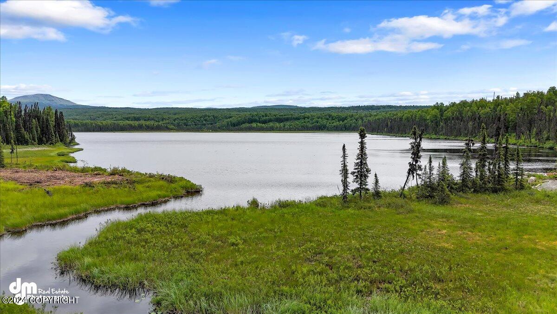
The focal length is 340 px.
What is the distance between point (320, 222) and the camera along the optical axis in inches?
1045

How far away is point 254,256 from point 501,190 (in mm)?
32958

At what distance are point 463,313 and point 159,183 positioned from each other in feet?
119

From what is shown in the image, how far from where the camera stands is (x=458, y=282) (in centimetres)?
1574

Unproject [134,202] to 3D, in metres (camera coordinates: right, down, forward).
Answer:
(-14.99, 4.68, 35.12)

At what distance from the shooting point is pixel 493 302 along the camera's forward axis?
45.8 ft

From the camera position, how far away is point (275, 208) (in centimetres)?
3103

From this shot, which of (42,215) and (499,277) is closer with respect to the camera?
(499,277)

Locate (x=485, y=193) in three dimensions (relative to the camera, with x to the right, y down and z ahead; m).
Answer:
(23.36, 4.09, 38.16)

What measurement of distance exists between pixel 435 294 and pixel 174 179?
1448 inches

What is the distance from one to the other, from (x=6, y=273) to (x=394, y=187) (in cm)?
4031

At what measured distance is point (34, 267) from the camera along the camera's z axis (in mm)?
18469

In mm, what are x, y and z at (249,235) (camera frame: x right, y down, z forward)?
(-1950, 5359, 23078)

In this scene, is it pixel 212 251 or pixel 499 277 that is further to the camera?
pixel 212 251

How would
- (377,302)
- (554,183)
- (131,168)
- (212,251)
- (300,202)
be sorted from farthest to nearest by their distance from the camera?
(131,168)
(554,183)
(300,202)
(212,251)
(377,302)

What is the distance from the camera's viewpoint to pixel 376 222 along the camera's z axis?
87.0 ft

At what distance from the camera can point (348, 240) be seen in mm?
21844

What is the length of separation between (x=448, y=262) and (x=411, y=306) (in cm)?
587

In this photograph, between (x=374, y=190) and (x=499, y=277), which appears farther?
(x=374, y=190)

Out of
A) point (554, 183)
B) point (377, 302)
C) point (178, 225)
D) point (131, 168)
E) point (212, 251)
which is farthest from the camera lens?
point (131, 168)

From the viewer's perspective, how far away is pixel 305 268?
1730 centimetres

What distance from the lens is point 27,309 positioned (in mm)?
13617

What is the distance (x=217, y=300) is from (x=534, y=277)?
1492cm
